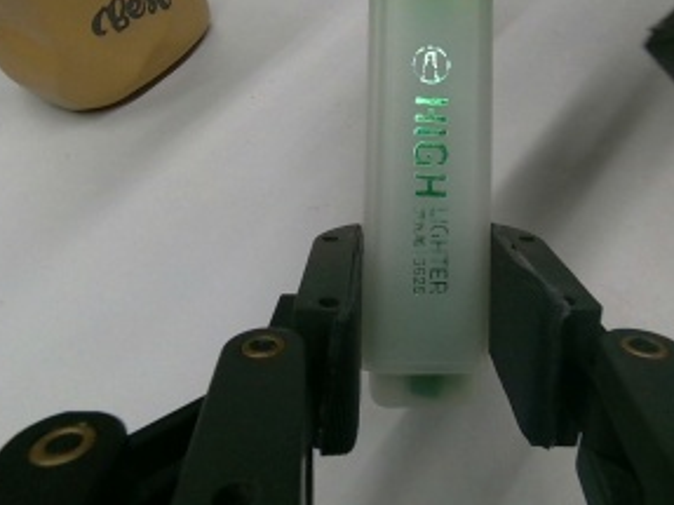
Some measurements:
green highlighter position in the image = x=430, y=158
